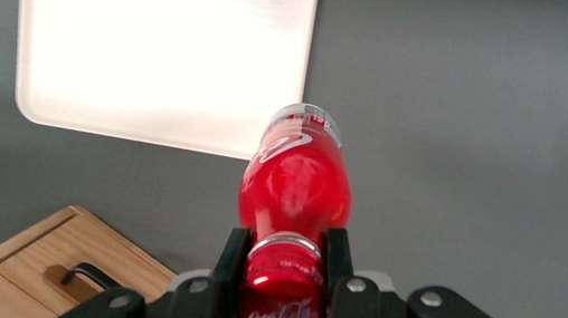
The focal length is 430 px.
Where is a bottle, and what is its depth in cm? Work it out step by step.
Location: (295, 194)
Edge pixels: (246, 226), (341, 227)
Size in pixels = sqrt((341 - 246)^2 + (227 - 226)^2) = 95 px
Actual size: about 3.7 cm
Distance = focal length * actual size / size in pixels = 430 * 3.7 / 95 = 16.7 cm
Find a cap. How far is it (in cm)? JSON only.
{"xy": [283, 305], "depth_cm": 12.1}
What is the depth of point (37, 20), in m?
0.567
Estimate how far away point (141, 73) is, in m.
0.570
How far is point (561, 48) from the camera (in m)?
0.534
